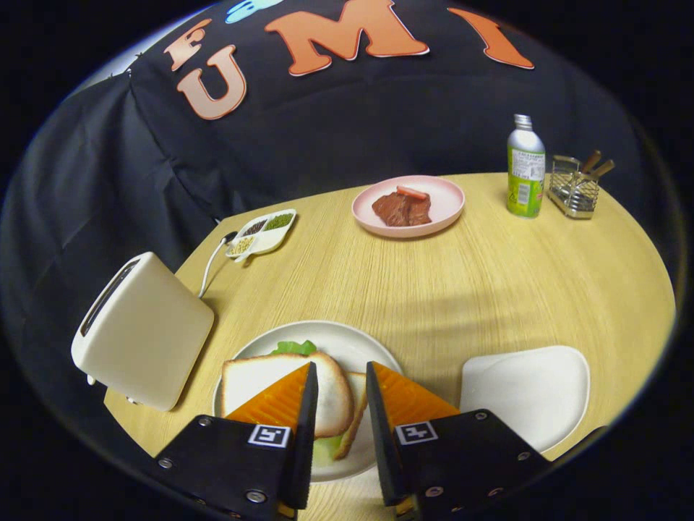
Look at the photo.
Question: What's the spatial distance between the top bread slice near (x=264, y=380) and the round white plate near (x=369, y=348)? In centimetres, please. Use a full sentence.
Answer: The segment joining the top bread slice near (x=264, y=380) and the round white plate near (x=369, y=348) has a length of 10.1 centimetres.

Question: Give me the difference in range between pixel (x=480, y=149) and the round white plate near (x=369, y=348), the first being farther. In centimetres, please. Use a full sentence.
Answer: The depth gap between the round white plate near (x=369, y=348) and the farther pixel (x=480, y=149) is 25.3 centimetres.

Question: How far apart, point to point, are pixel (x=468, y=336) and pixel (x=480, y=149)? In centimetres, please. Use a full sentence.
Answer: The direct distance between pixel (x=468, y=336) and pixel (x=480, y=149) works out to 52.1 centimetres.

